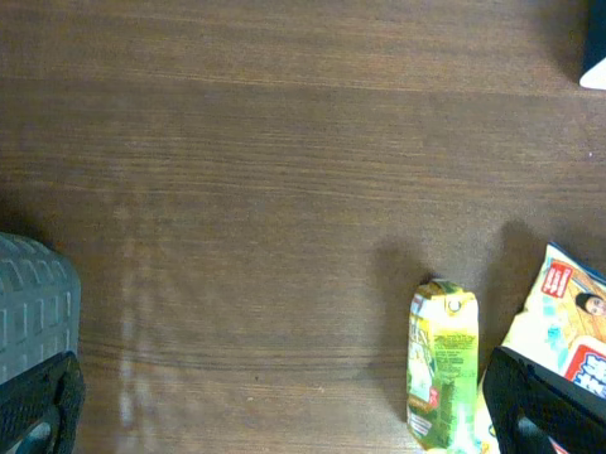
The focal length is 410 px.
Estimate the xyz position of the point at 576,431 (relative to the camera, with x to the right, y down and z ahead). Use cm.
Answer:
(4.4, 3.3, 6.7)

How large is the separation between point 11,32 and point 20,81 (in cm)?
4.9

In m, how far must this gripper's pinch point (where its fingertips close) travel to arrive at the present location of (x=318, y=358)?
0.30

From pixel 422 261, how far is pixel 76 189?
1.100 feet

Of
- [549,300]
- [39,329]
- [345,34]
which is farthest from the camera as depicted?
[345,34]

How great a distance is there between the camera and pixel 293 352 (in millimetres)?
384

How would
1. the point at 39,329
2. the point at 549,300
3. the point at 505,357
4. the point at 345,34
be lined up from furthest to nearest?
the point at 345,34 → the point at 549,300 → the point at 39,329 → the point at 505,357

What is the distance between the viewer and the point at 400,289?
0.39 meters

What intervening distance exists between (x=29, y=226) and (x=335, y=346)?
1.020 feet

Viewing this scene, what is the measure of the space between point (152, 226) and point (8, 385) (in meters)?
0.32

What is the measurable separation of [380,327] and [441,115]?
0.21 m

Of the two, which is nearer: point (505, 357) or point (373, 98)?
point (505, 357)

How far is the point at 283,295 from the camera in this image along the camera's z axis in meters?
0.39

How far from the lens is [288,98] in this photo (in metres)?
0.39

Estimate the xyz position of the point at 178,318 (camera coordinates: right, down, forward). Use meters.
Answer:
(-0.117, 0.086, 0.380)

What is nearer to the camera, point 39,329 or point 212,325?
point 39,329

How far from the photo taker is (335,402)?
1.260ft

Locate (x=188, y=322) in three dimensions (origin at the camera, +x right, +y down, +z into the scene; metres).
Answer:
(-0.107, 0.090, 0.381)

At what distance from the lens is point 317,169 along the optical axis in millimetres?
390

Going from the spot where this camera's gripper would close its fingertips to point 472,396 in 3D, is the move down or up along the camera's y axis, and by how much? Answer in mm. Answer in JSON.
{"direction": "down", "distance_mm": 102}

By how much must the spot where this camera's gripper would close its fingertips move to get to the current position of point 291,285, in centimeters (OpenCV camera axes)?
(-0.7, 2.1, 29.1)

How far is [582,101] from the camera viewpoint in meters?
0.40

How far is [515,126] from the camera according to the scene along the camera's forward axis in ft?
1.31

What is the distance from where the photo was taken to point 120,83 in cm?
38.5

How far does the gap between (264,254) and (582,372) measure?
28.0 centimetres

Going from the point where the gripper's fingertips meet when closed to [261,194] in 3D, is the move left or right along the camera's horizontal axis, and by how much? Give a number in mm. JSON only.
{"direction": "left", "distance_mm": 34}

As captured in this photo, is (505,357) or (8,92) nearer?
(505,357)
